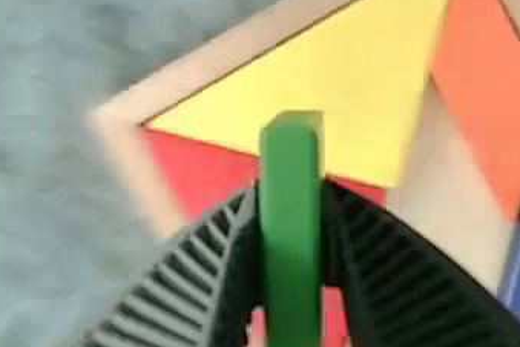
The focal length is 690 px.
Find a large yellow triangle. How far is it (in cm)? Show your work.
Pixel: (355, 68)
Endpoints: (303, 33), (391, 185)
Size in the image = sqrt((391 - 303)^2 + (185 - 33)^2) = 176 px
Real size: about 4.8 cm
Distance from the camera = focal length * real size / size in the image = 690 * 4.8 / 176 = 18.8 cm
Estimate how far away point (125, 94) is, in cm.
18.5
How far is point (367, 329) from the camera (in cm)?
9.4
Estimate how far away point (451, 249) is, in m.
0.195
